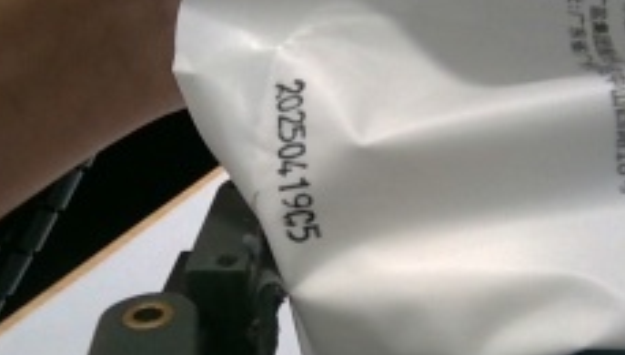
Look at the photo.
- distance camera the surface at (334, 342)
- The surface at (334, 342) sits about 7.5 centimetres away.
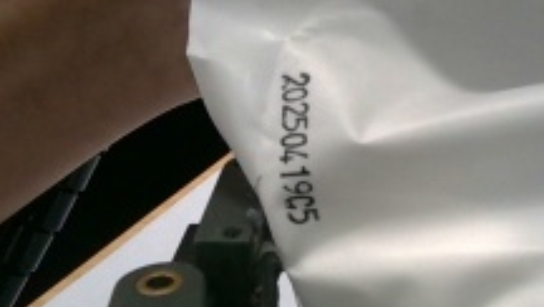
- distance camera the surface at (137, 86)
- The surface at (137, 86) sits about 13.9 centimetres away.
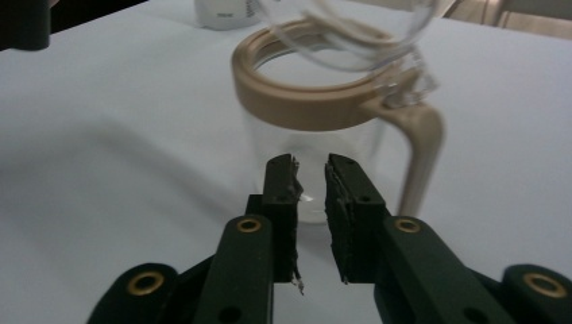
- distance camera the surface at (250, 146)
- The surface at (250, 146) sits about 23.2 centimetres away.
